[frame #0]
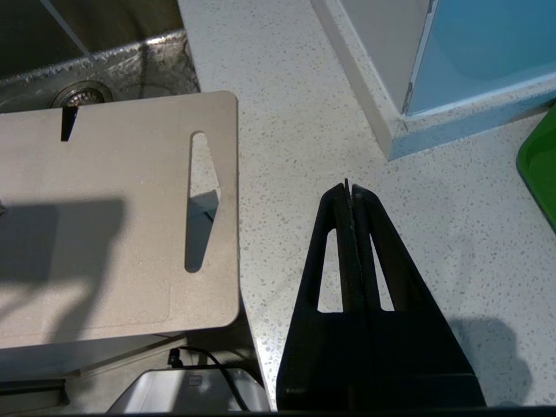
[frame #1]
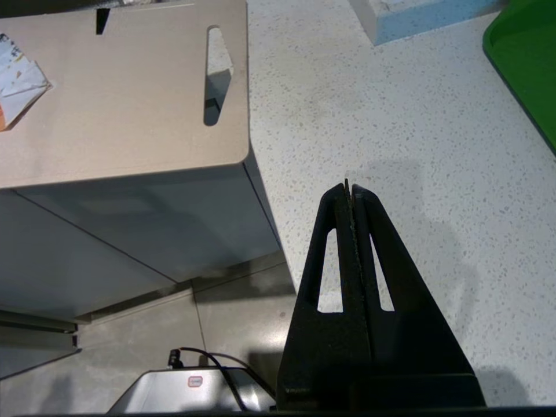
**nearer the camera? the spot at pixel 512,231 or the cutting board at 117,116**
spot at pixel 512,231

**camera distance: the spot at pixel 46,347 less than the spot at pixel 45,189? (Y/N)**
N

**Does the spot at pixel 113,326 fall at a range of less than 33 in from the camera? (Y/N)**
N

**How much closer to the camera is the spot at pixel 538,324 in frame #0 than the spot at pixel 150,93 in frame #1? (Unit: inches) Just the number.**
5.8

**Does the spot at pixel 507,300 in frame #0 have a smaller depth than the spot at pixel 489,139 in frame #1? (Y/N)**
Y

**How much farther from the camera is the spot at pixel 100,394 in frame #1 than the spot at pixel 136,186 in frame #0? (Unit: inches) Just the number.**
33.3

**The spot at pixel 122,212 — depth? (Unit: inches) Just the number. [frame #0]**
14.6

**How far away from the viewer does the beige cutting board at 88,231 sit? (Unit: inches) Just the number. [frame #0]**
14.4

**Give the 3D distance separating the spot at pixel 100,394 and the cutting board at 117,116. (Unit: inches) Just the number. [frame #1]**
44.0

